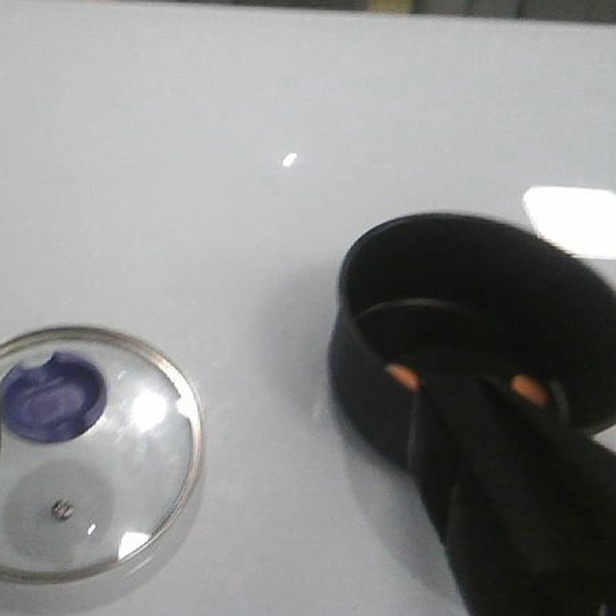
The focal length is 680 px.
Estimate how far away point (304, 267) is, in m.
0.523
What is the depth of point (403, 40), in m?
0.792
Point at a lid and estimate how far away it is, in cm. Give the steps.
Position in the image: (95, 471)
Edges: (71, 579), (101, 330)
Size in pixels = √((101 - 71)² + (579 - 330)²) = 251 px
True size ≈ 16.2 cm
Distance from the camera = focal length · true size / size in pixels = 680 · 16.2 / 251 = 43.9 cm
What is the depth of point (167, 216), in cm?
55.9
